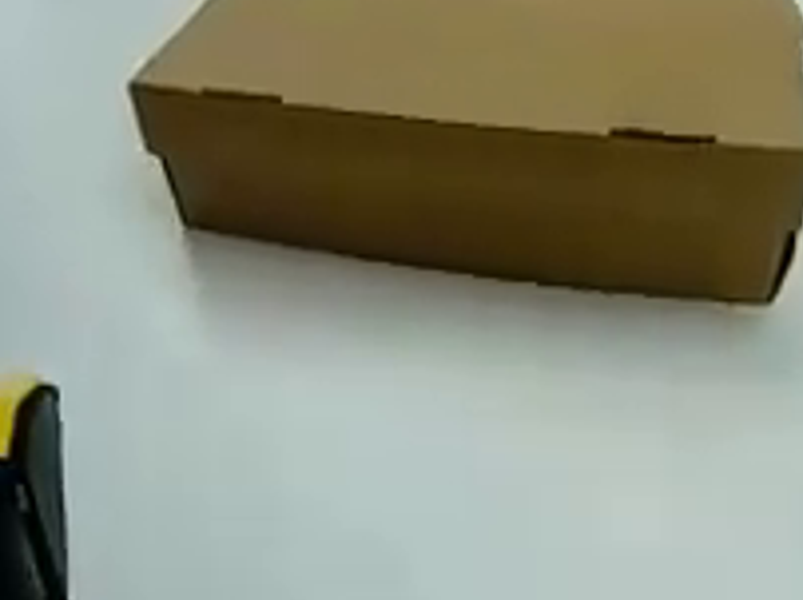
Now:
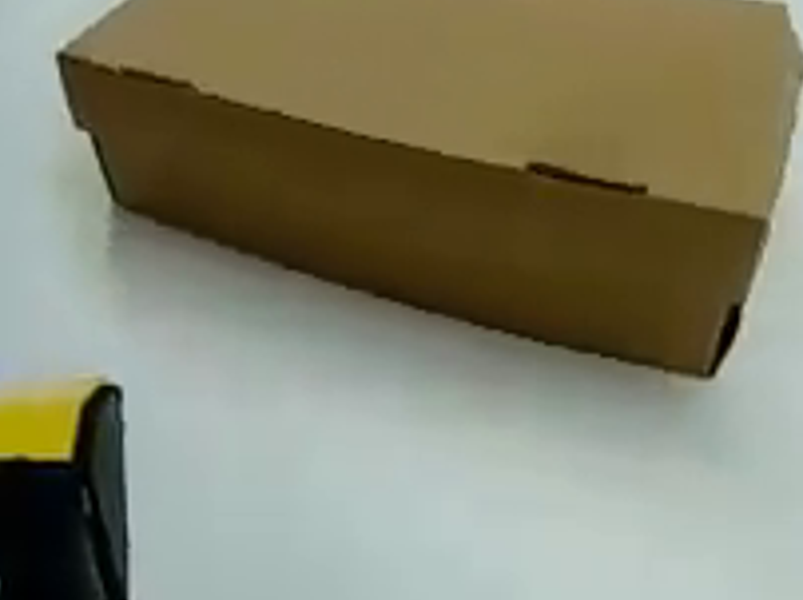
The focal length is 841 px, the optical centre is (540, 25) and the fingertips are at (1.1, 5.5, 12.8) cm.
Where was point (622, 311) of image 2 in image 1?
[682, 254]
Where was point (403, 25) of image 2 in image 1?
[457, 25]
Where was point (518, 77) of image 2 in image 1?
[564, 58]
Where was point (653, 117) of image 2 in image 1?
[695, 79]
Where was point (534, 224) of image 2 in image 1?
[599, 185]
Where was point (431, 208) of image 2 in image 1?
[498, 183]
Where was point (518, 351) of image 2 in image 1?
[583, 303]
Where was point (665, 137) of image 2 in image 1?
[711, 95]
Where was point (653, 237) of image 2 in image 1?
[716, 182]
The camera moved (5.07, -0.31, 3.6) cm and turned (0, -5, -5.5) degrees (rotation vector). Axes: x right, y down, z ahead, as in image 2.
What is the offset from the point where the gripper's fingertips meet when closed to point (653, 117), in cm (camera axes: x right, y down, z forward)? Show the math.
Same point in image 1: (695, 79)
Lens distortion: small
With the camera's turn undone = (695, 79) rotated by (0, 5, 5.5) degrees = (766, 99)
Disparity in x = 766 - 653 = 113 px
Pixels from centre = 766 - 540 = 226 px
Depth = (focal length · move right - pixels from centre · move ahead) / disparity = (841 · 5.07 - 226 · 3.6) / 113 = (4263.87 - 813.6) / 113 = 3450.27 / 113 = 30.5 cm
Right of the camera = (x - centre x) · depth / focal length = (653 - 540) · 30.5 / 841 = 4.1 cm
Down from the camera = (y - centre y) · depth / focal length = (117 - 25) · 30.5 / 841 = 3.3 cm
Offset = (right, down, depth) - fingertips = (4.1, 3.3, 30.5) - (1.1, 5.5, 12.8) = (3.0, -2.2, 17.7) cm
Would closing now pinch that exact spot? no
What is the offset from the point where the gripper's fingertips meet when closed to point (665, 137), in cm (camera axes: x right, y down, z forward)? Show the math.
Same point in image 1: (711, 95)
Lens distortion: small
With the camera's turn undone = (711, 95) rotated by (0, 5, 5.5) degrees = (781, 116)
Disparity in x = 781 - 665 = 116 px
Pixels from centre = 781 - 540 = 241 px
Depth = (focal length · move right - pixels from centre · move ahead) / disparity = (841 · 5.07 - 241 · 3.6) / 116 = (4263.87 - 867.6) / 116 = 3396.27 / 116 = 29.3 cm
Right of the camera = (x - centre x) · depth / focal length = (665 - 540) · 29.3 / 841 = 4.4 cm
Down from the camera = (y - centre y) · depth / focal length = (137 - 25) · 29.3 / 841 = 3.9 cm
Offset = (right, down, depth) - fingertips = (4.4, 3.9, 29.3) - (1.1, 5.5, 12.8) = (3.3, -1.6, 16.5) cm
Would closing now pinch that exact spot? no
